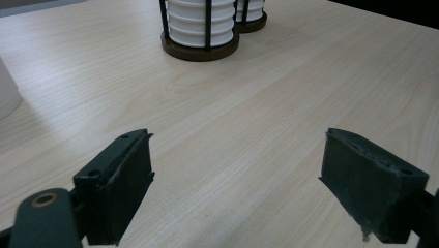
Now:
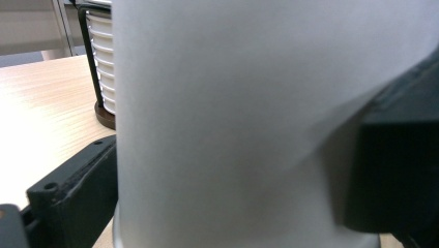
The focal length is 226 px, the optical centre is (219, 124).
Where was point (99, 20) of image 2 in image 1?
out of view
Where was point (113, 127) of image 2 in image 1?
[180, 57]
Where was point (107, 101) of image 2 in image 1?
[173, 31]
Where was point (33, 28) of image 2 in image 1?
out of view
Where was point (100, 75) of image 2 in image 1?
[169, 4]
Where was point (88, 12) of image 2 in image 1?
out of view
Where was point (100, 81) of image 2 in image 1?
[168, 9]
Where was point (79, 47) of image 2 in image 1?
out of view
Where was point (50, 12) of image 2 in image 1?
out of view
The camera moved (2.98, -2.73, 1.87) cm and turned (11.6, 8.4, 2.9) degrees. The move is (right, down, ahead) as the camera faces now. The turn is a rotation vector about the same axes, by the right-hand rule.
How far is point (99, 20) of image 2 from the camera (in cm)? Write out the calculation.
Same point in image 1: out of view, so can't triangulate
Depth ≈ 21.1 cm
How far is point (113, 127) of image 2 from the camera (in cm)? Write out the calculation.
Same point in image 1: (180, 57)
Lens distortion: small
Without the rotation = (180, 57) rotated by (-11.6, -8.4, -2.9) degrees = (145, 106)
Parallax in x = 145 - 113 = 32 px
Pixels from centre = 145 - 219 = -74 px
Depth = (focal length × move right - pixels from centre × move ahead) / parallax = (226 × 2.98 - (-74) × 1.87) / 32 = (673.48 - (-138.38)) / 32 = 811.86 / 32 = 25.4 cm
